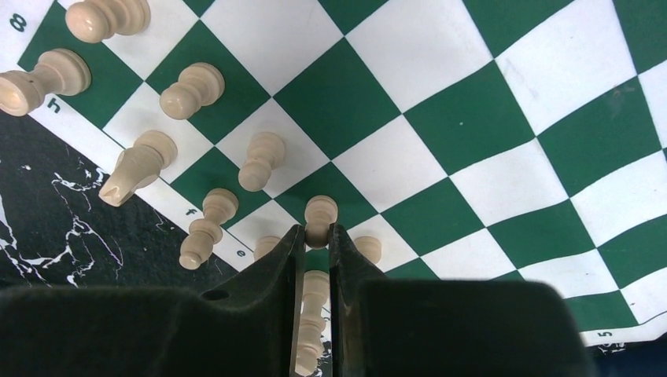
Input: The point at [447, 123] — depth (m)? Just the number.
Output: 0.135
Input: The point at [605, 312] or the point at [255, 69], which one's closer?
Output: point at [255, 69]
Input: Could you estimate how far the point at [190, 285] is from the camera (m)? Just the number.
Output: 0.218
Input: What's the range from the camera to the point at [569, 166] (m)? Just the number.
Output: 0.141
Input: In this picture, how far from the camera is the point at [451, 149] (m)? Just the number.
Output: 0.142
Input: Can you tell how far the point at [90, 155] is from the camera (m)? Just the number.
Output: 0.162
